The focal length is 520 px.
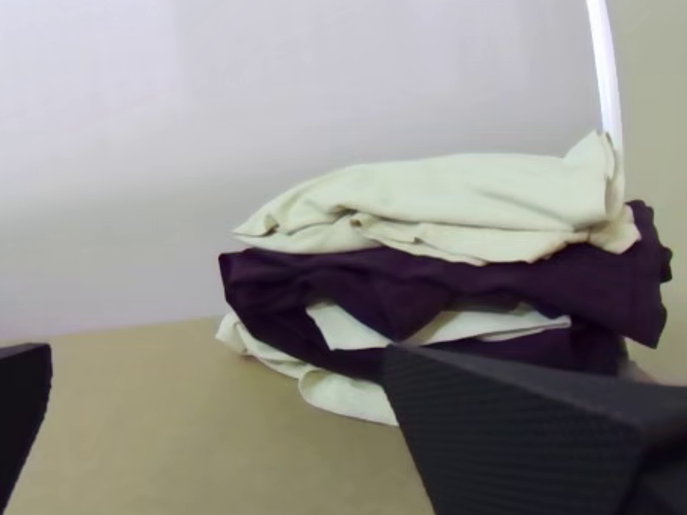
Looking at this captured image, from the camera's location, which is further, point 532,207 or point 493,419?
point 532,207

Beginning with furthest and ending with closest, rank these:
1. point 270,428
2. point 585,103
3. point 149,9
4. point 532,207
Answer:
1. point 585,103
2. point 149,9
3. point 270,428
4. point 532,207

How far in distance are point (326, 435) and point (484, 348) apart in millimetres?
120

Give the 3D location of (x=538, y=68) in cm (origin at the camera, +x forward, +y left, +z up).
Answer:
(65.7, -28.5, 25.4)

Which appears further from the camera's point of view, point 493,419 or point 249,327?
point 249,327

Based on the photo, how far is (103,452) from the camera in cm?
31.7

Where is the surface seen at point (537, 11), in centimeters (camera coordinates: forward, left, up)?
(63.7, -29.0, 33.3)

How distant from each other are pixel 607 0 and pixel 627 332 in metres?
0.613

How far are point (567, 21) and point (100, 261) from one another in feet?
2.407

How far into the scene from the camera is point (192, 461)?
310 mm

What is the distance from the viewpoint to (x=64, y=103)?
0.550 meters

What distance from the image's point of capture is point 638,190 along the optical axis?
28.11 inches

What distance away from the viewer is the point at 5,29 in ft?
1.660

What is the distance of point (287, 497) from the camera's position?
0.909ft

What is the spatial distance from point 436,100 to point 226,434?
48.5 centimetres

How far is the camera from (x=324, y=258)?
0.358 m

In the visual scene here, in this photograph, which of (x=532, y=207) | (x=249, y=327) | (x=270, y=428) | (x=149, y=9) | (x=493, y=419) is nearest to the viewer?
(x=493, y=419)

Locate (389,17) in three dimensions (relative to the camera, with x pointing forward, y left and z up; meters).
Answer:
(0.603, -0.069, 0.298)

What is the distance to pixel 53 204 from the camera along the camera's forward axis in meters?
0.579

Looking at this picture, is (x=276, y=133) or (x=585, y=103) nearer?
(x=276, y=133)

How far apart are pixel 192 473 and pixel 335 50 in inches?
19.75

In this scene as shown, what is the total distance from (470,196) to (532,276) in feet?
0.251

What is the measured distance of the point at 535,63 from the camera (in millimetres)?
655
